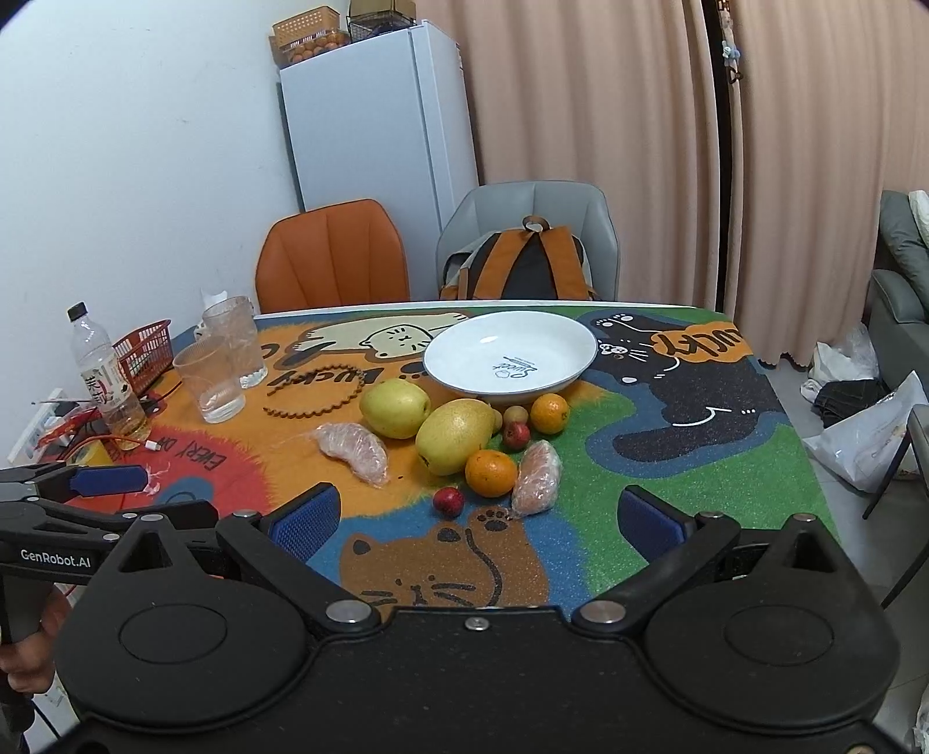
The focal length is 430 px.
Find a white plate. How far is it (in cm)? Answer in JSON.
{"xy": [504, 357], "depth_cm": 55.7}
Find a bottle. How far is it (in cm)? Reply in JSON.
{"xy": [130, 420], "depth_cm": 47.9}
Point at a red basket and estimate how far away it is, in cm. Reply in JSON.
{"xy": [143, 352], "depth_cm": 68.8}
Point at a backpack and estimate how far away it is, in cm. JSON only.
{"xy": [527, 263], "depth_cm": 95.5}
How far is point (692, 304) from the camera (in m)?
1.66
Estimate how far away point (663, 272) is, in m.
1.64
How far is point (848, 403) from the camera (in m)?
1.27
